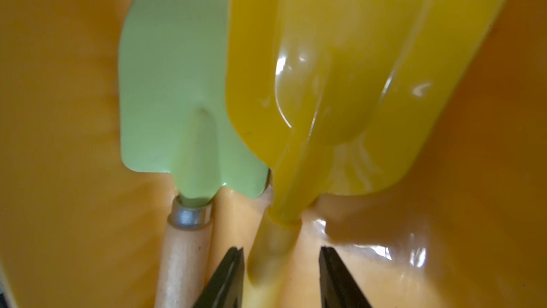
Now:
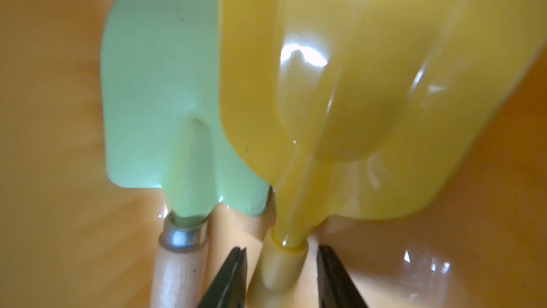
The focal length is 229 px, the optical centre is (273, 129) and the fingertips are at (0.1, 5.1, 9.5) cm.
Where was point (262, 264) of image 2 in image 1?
[261, 235]
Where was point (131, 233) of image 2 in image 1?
[142, 215]
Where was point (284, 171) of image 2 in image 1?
[281, 154]
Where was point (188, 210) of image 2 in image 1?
[194, 192]
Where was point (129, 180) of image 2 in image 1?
[141, 165]
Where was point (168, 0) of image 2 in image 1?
[179, 4]
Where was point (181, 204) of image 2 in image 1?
[187, 187]
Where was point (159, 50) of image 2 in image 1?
[169, 48]
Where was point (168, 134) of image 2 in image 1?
[177, 123]
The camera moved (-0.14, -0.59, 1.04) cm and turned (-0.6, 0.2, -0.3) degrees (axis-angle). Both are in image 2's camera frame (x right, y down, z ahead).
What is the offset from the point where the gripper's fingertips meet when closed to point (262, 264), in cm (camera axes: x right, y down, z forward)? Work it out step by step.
Match in image 1: (261, 235)
Lens distortion: small
Corrected for the turn = (261, 235) rotated by (0.6, -0.2, 0.3) degrees = (260, 232)
Shift in y = 232 - 264 = -32 px
Pixels from centre = 232 - 129 = 103 px
Depth = (focal length * move down - pixels from centre * move ahead) / shift = (229 * (-0.59) - 103 * 1.04) / (-32) = (-135.11 - 107.12) / (-32) = -242.23 / (-32) = 7.6 cm
Right of the camera ≈ -0.4 cm
Down from the camera ≈ 4.1 cm
Offset = (right, down, depth) - fingertips = (-0.4, 4.1, 7.6) - (0.1, 5.1, 9.5) = (-0.5, -1.0, -1.9) cm
Between the fingers? maybe
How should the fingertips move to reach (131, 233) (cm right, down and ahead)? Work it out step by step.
Match in image 1: (142, 215)
Lens distortion: small
Corrected for the turn = (142, 215) rotated by (0.6, -0.2, 0.3) degrees = (141, 212)
Shift in y = 212 - 233 = -21 px
Pixels from centre = 212 - 129 = 83 px
Depth = (focal length * move down - pixels from centre * move ahead) / shift = (229 * (-0.59) - 83 * 1.04) / (-21) = (-135.11 - 86.32) / (-21) = -221.43 / (-21) = 10.5 cm
Right of the camera ≈ -6.5 cm
Down from the camera ≈ 4.4 cm
Offset = (right, down, depth) - fingertips = (-6.5, 4.4, 10.5) - (0.1, 5.1, 9.5) = (-6.6, -0.7, 1.0) cm
Between the fingers? no
